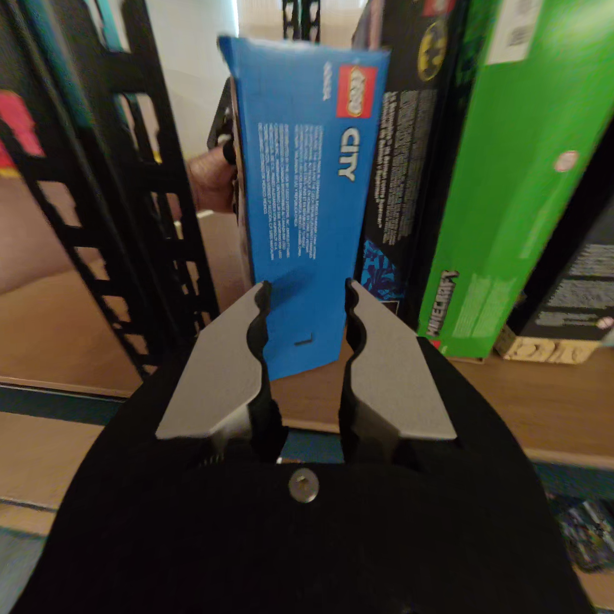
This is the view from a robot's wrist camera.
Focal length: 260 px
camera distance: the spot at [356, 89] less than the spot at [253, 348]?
No
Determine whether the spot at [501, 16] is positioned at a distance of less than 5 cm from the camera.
No
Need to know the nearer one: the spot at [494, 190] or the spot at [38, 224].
The spot at [494, 190]
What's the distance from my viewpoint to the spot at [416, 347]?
Approx. 8.8 cm
